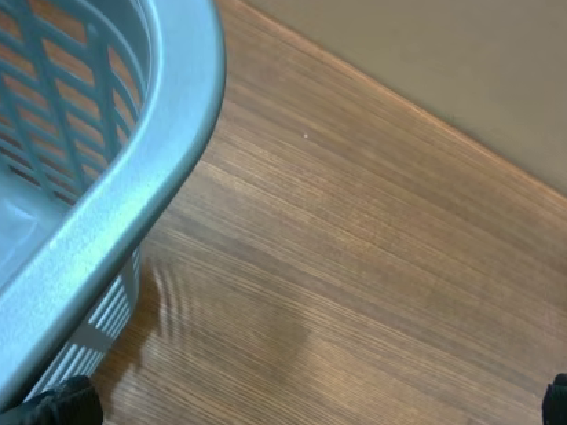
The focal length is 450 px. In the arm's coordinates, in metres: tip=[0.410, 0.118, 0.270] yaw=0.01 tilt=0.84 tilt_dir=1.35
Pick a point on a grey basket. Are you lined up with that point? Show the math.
Grey basket: pixel (25, 212)
Where the gripper would land if it went straight down: (232, 404)
Gap right in the picture ≈ -0.174 m
Gap up in the picture ≈ 0.140 m
Picture right, in the arm's axes = (cos(yaw), sin(yaw)) = (cos(0.01), sin(0.01)) = (1.000, 0.010)
Picture up, in the arm's axes = (-sin(yaw), cos(yaw)) = (-0.010, 1.000)
Move = gap right * picture right + gap up * picture up = -0.174 * (1.000, 0.010) + 0.140 * (-0.010, 1.000) = (-0.175, 0.138) m
New position = tip + move = (0.410, 0.118) + (-0.175, 0.138) = (0.235, 0.256) m
Length of the move = sqrt((-0.175)^2 + 0.138^2) = 0.223 m
Lined up (within 0.02 m)? 0.223 >= 0.02, so no
